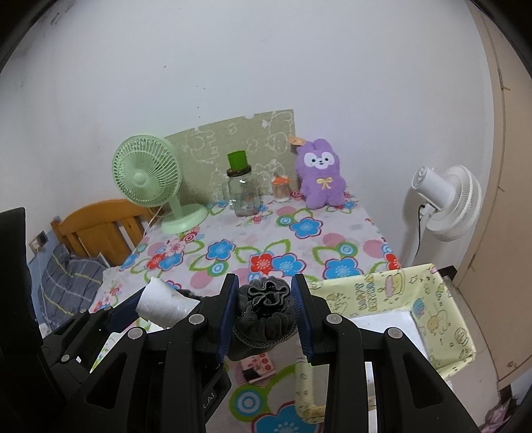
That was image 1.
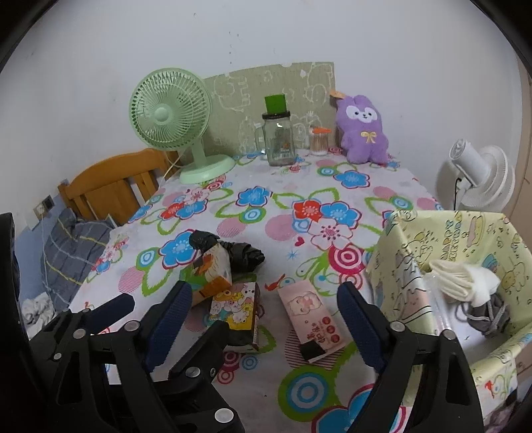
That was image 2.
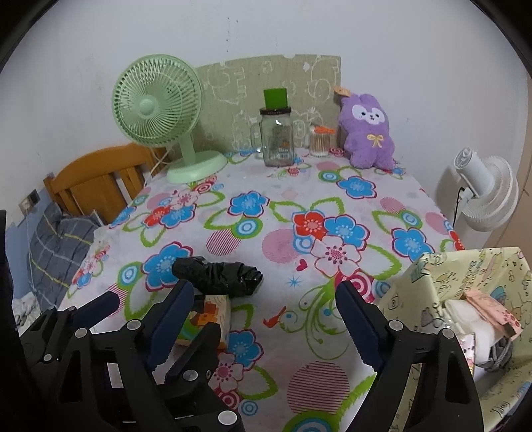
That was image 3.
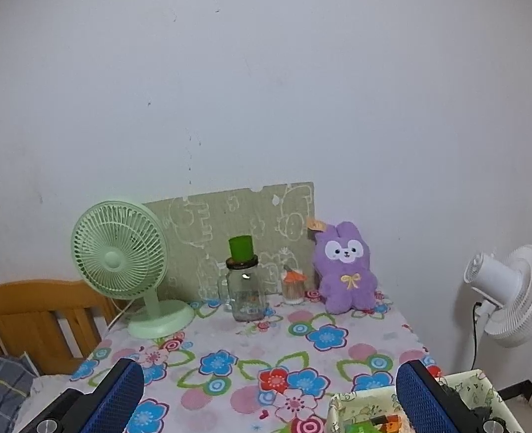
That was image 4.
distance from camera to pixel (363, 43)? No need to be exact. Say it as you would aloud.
Twenty-seven inches.
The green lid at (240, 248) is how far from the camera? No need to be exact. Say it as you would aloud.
Twenty-five inches.
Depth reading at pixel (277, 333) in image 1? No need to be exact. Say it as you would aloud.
Four inches.
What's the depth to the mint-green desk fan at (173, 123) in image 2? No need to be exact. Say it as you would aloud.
Fifteen inches.
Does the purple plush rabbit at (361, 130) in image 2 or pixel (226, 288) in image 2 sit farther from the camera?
The purple plush rabbit at (361, 130) in image 2.
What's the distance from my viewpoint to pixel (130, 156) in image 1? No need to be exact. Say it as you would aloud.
Sixteen inches.
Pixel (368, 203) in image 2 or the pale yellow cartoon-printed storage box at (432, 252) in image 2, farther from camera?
Pixel (368, 203) in image 2.
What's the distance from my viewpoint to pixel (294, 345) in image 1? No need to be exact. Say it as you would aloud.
Ten inches.
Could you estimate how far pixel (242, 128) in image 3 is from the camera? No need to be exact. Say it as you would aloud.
Twenty-one inches.
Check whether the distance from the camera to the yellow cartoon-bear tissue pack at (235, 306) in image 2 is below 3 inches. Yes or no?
No.
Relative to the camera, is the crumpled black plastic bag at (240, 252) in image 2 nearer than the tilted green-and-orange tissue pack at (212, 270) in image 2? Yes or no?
No.
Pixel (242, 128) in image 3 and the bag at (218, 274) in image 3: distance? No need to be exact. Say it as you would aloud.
Nineteen inches.
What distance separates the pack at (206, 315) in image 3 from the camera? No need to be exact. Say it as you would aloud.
Seven inches.
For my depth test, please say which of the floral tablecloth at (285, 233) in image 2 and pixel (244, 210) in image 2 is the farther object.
Pixel (244, 210) in image 2.
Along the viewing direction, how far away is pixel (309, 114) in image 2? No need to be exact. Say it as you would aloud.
Twenty-one inches.
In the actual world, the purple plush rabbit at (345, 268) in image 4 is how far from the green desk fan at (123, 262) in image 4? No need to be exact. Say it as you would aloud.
Eighteen inches.
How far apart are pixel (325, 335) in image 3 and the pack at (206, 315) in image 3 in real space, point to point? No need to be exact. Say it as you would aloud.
Five inches.
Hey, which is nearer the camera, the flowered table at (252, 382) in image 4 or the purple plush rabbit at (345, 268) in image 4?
The flowered table.
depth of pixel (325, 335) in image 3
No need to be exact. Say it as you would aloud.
Seven inches.
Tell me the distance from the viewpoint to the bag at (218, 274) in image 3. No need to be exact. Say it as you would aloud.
Nine inches.
